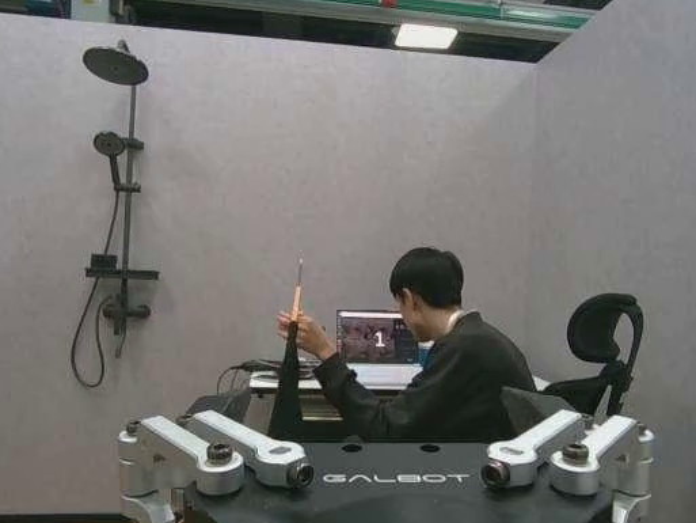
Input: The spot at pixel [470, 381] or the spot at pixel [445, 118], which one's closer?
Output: Closer: the spot at pixel [470, 381]
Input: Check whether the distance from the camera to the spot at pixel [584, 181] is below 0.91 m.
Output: No
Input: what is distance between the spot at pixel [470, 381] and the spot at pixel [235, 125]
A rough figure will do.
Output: My estimate is 1.6 m.
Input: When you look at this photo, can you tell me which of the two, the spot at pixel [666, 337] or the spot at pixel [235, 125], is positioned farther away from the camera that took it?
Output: Farther: the spot at pixel [235, 125]
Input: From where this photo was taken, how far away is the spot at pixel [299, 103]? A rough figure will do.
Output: 2.4 m, roughly.
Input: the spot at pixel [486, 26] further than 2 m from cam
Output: Yes
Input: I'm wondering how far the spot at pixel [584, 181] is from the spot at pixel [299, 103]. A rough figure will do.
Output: Somewhere around 1.3 m.
